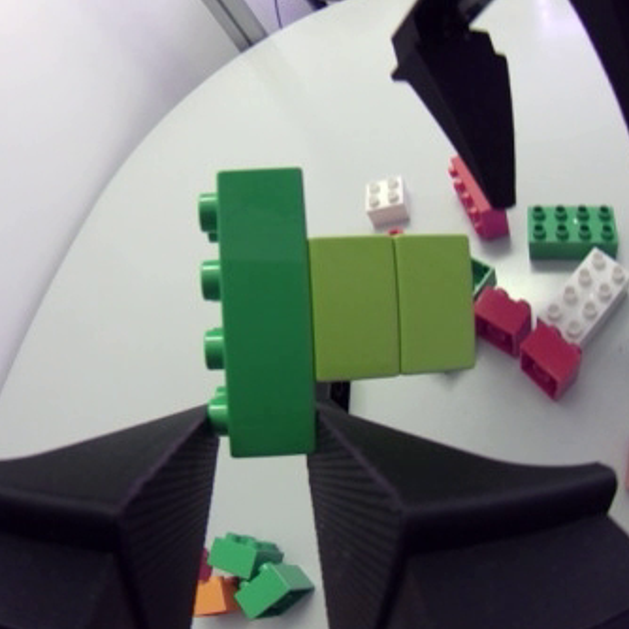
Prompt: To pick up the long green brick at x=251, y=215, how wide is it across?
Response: 2.0 centimeters.

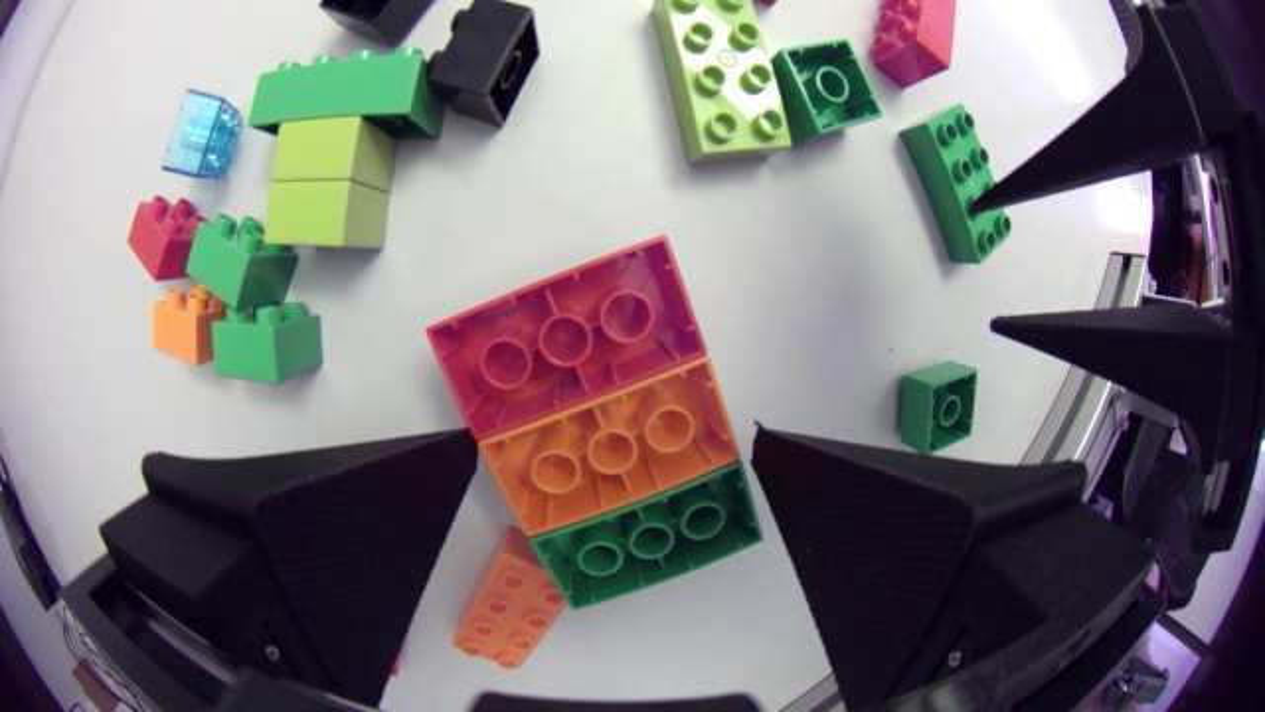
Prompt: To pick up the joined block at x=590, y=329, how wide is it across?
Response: 3.1 centimeters.

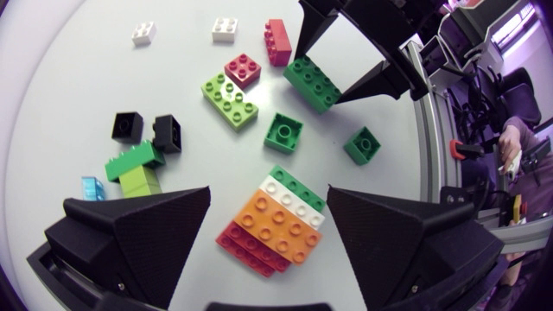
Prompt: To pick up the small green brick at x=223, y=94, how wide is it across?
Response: 3.2 centimeters.

